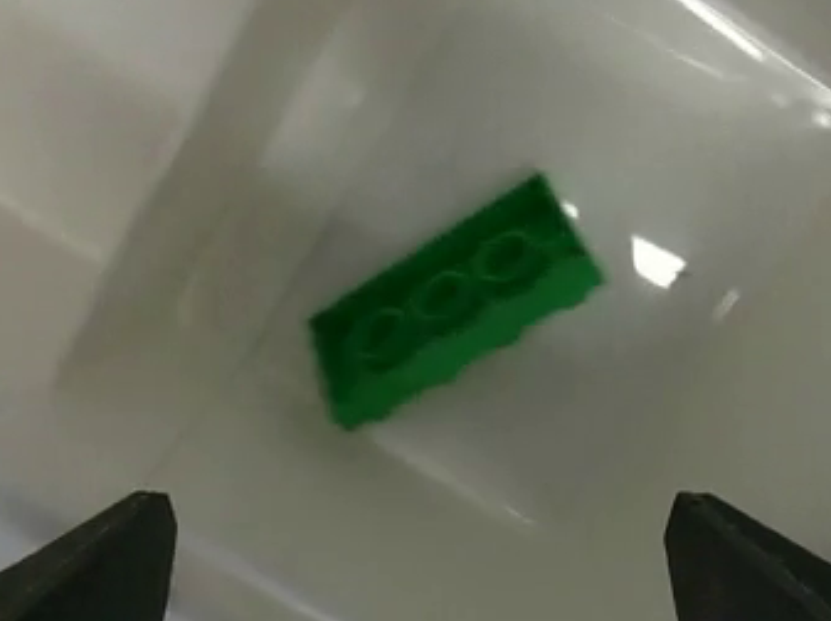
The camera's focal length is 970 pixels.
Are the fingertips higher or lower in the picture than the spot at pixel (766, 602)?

higher

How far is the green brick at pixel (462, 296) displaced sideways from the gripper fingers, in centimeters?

right by 0.9 centimetres

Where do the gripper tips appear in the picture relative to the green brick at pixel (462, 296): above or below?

below

